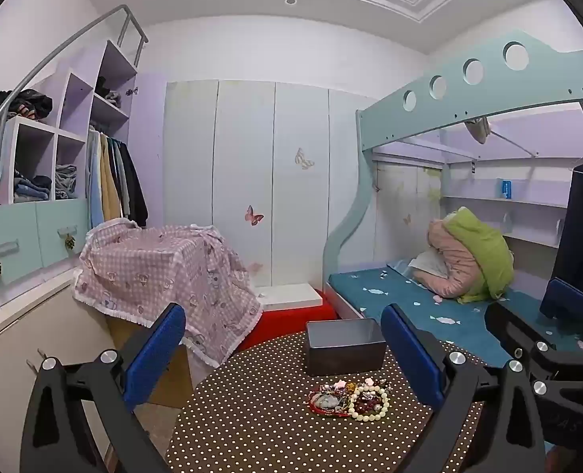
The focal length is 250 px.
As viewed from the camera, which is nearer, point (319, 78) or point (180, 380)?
point (180, 380)

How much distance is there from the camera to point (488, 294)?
1.116m

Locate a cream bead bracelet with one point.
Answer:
(369, 407)

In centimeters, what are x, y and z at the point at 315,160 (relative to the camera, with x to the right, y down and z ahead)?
(16.6, -52.6, 163.7)

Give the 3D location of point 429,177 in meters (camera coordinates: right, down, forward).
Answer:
(1.210, -0.512, 1.850)

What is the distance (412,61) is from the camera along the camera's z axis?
1.707 m

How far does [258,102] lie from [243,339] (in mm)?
1529

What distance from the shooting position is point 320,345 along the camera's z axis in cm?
38.3

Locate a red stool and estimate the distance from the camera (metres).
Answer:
(291, 319), 1.391 metres

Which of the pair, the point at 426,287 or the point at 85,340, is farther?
the point at 426,287

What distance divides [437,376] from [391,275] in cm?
180.0

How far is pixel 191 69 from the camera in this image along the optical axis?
52.77 inches

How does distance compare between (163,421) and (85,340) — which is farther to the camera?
(163,421)

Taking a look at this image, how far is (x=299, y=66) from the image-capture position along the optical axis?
4.963 ft

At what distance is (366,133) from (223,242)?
1.204 m

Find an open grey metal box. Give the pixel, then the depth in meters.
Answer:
(344,348), 0.377 meters

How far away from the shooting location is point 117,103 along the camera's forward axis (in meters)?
1.091

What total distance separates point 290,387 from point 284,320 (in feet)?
3.438

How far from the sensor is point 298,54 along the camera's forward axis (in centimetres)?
149.5

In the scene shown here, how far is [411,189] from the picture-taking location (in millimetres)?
1825
